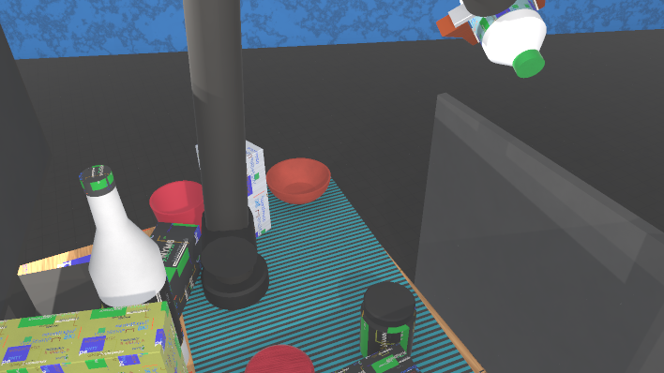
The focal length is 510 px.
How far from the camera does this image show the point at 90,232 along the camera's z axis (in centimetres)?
180.8

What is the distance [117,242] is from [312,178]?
0.494 meters

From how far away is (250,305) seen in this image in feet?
2.403

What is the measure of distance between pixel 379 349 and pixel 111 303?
1.034ft

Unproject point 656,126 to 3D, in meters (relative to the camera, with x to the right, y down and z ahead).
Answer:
(1.450, -0.270, 2.367)

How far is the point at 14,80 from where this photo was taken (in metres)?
0.761

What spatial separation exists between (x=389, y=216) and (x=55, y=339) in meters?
1.509

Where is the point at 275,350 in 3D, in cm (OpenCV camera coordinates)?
(-7.1, 20.3, 63.2)

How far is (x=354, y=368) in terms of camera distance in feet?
1.900

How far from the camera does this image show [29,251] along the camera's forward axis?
1731 mm

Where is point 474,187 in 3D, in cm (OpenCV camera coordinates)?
(27.3, 0.3, 100.2)

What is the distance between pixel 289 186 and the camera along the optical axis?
37.68 inches

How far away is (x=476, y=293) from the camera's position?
1.095 meters

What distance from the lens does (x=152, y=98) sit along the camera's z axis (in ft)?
8.757

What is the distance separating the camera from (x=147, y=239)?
21.50 inches
